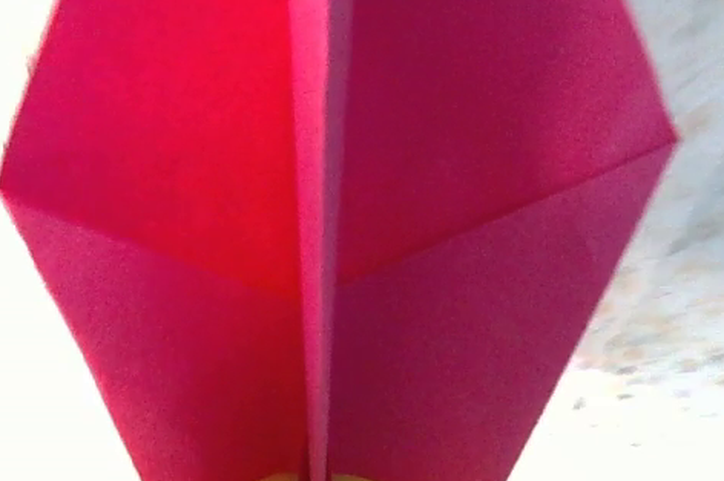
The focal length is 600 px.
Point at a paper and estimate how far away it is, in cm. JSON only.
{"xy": [240, 98], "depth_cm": 9.6}
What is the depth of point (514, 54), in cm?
9.2
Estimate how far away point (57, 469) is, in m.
0.146
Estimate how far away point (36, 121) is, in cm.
9.4
